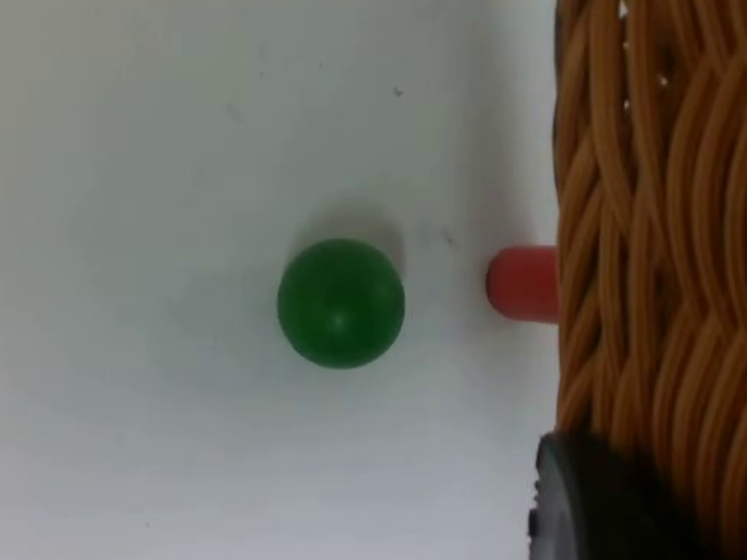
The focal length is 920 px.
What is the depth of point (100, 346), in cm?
31.3
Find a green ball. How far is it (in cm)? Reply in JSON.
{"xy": [341, 301], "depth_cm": 29.8}
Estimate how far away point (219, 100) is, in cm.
32.9
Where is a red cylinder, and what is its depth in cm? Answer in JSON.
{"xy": [522, 286], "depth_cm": 33.4}
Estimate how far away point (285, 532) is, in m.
0.330
